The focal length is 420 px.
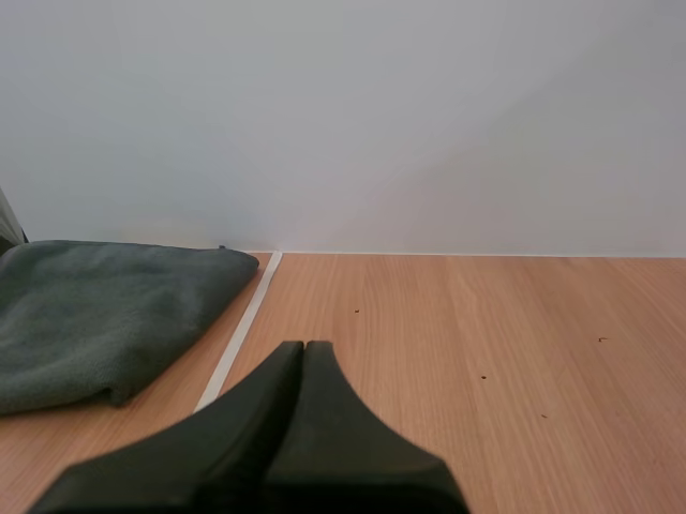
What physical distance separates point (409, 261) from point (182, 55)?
32.1 cm

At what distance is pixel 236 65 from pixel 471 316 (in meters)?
0.33

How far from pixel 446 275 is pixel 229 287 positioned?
0.23 m

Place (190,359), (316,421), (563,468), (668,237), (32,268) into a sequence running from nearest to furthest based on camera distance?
1. (316,421)
2. (563,468)
3. (190,359)
4. (32,268)
5. (668,237)

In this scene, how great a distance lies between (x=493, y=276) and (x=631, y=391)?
172 mm

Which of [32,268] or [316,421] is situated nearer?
[316,421]

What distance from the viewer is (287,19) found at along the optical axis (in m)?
0.39

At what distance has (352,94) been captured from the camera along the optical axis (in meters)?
0.42

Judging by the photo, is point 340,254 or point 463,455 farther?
point 340,254

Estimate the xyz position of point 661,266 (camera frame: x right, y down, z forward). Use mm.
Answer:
(345, 16, 456)

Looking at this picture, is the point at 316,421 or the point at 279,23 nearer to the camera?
the point at 316,421

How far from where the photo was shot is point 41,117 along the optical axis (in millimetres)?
458

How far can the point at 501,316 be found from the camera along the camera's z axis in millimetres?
388

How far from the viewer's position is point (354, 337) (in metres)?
0.37

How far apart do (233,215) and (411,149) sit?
22.2cm

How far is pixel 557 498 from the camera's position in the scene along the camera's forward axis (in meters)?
0.24

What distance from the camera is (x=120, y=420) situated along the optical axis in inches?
11.56

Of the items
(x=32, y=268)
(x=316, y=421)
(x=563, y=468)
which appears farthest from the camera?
(x=32, y=268)

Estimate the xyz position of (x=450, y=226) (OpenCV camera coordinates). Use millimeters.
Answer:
(117, -29, 480)

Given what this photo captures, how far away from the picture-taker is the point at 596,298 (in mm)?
408

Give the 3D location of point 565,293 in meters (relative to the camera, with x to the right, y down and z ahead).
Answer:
(0.216, 0.043, 0.416)

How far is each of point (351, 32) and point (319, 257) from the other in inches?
9.58

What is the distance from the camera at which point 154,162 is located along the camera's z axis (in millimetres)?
474
